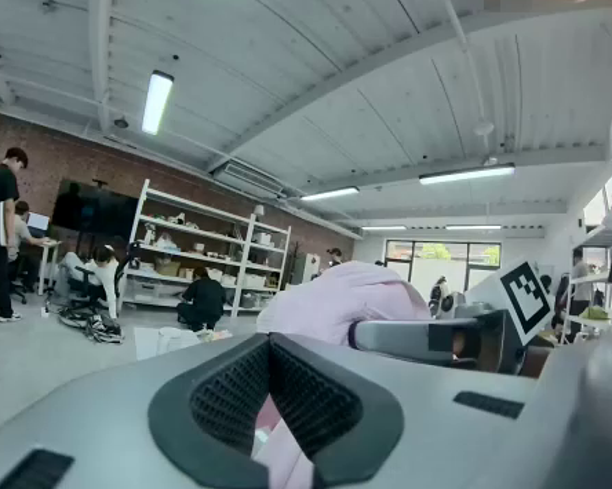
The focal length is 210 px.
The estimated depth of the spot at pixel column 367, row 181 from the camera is 3.83 meters.
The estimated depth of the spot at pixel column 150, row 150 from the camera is 3.13 meters.
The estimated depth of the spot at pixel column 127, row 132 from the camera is 2.71 meters.
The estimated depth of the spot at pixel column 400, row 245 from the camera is 5.96 meters.
